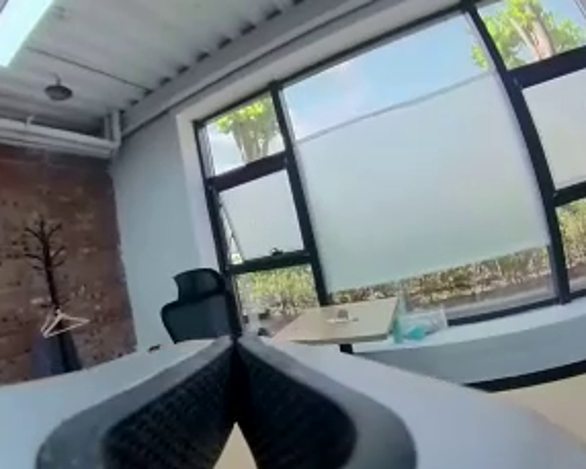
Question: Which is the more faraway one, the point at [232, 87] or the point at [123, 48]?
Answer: The point at [232, 87].

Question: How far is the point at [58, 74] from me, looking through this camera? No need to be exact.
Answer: 193 centimetres.

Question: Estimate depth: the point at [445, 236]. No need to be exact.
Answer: 214 centimetres.

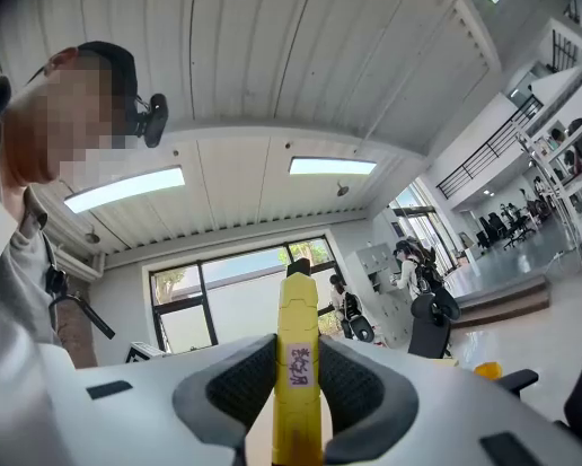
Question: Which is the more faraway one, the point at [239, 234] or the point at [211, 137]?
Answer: The point at [239, 234].

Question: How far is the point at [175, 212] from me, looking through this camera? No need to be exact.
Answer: 215 centimetres.

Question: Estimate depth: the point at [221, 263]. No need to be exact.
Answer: 306 centimetres.

